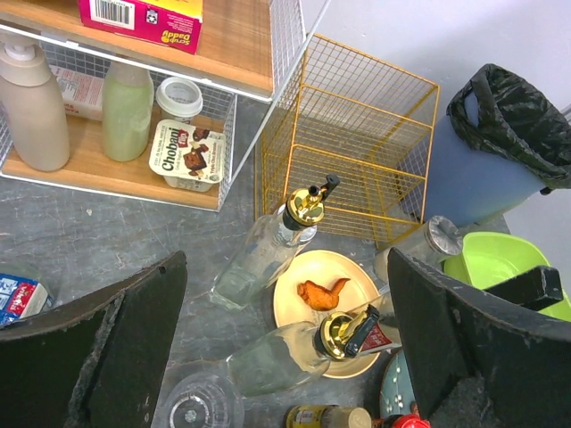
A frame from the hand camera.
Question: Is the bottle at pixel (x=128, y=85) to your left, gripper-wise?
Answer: yes

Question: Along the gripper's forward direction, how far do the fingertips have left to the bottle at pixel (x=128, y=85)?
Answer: 13 inches

